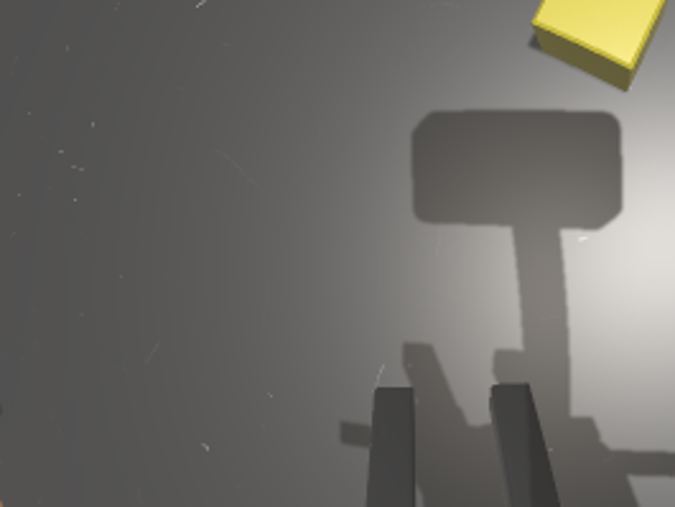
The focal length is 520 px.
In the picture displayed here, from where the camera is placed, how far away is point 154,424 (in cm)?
26.4

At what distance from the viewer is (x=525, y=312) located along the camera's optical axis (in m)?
0.167

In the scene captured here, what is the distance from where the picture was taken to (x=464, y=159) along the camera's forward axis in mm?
173

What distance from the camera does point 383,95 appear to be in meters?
0.185

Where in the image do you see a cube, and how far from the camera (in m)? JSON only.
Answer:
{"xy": [602, 14], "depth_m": 0.119}

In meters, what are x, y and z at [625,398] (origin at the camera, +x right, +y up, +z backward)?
(0.096, -0.049, -0.152)

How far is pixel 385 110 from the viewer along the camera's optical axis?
186 mm

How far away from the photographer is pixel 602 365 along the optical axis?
0.511ft

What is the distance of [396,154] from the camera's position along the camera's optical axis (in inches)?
7.28

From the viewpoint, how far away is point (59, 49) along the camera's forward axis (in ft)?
0.935

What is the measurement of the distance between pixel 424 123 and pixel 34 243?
0.268m

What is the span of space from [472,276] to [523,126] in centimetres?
5.4

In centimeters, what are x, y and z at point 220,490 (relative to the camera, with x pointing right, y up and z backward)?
(-6.2, -11.9, -24.5)
